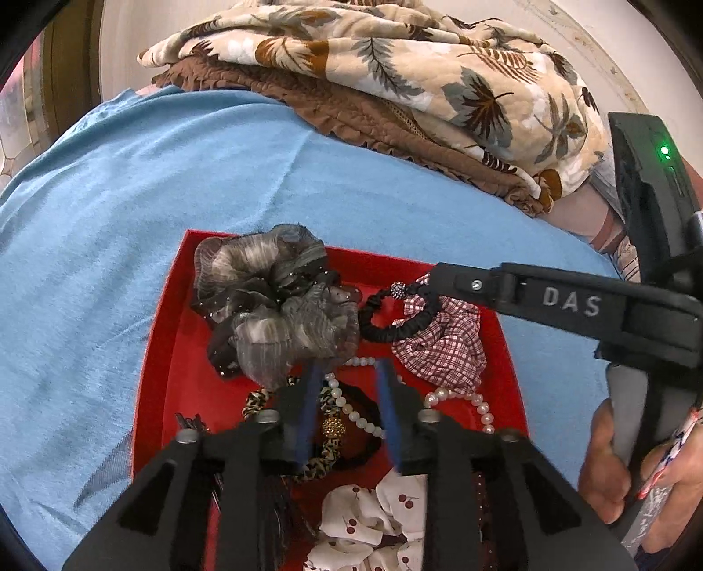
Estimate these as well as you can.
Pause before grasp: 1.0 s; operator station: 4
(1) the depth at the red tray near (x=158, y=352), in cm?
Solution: about 11.8 cm
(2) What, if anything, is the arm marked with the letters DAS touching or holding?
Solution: It appears to be touching or holding a black hair tie.
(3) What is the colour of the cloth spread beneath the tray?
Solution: Light blue
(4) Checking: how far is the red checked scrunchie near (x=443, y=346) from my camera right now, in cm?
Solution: about 16.6 cm
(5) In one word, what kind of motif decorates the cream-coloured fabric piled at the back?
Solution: Leaves
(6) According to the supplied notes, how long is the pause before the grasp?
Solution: 1.0 s
